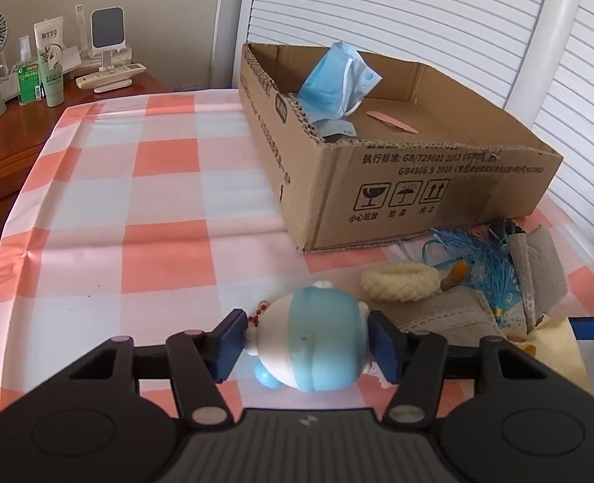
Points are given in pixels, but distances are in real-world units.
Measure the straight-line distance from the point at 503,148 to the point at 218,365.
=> approximately 0.220m
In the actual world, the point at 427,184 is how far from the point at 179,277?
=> approximately 0.158m
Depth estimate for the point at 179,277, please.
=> approximately 0.182m
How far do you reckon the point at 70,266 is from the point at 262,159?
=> approximately 0.165m
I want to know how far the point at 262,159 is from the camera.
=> approximately 0.263m
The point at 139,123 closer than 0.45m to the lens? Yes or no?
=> yes
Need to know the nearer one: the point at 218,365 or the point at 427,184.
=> the point at 218,365
